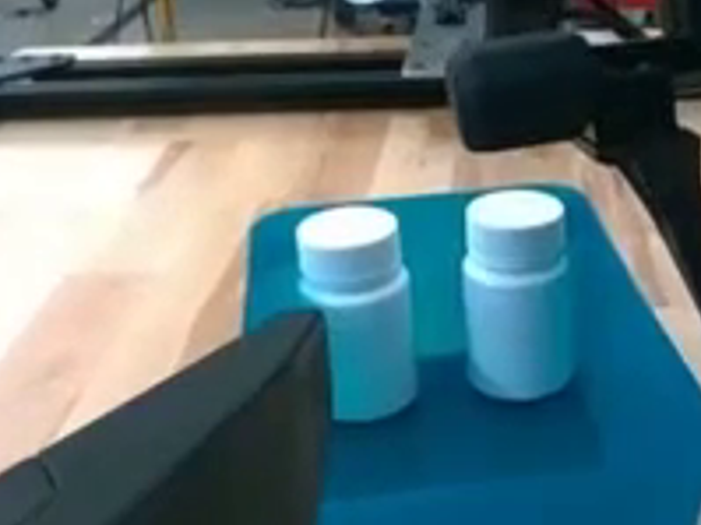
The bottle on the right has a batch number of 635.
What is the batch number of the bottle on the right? 635
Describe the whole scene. Two white bottles with white lids stand on a blue, tray-like surface on a wooden tabletop. Dark gripper parts reach in from the lower left and the upper right. A black bar runs along the far side of the table, with blurry clutter behind it.
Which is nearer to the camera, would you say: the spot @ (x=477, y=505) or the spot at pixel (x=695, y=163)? The spot @ (x=477, y=505)
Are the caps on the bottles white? Yes, they are white.
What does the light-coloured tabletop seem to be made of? Wood
